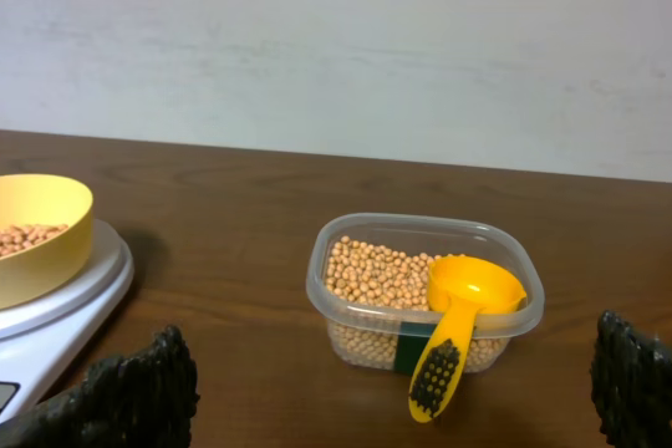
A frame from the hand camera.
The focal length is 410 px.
Should the TCP slide left or right to align with the yellow scoop seen at [474, 288]?
Answer:
right
Compared with the jaws, is the scale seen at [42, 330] on the left or the right?
Answer:
left
What advance is still needed to bring the fingertips level with the yellow scoop seen at [474, 288]? Measure in metres. A rough figure will do. Just the number.
Answer:
0.18
Say whether the bowl seen at [45, 199] is left of the gripper. Return a boolean.
Answer:
True
Tell me the distance from the viewpoint to the scale. Measure in metres. A rough figure will do. Just the number.
Answer:
0.27
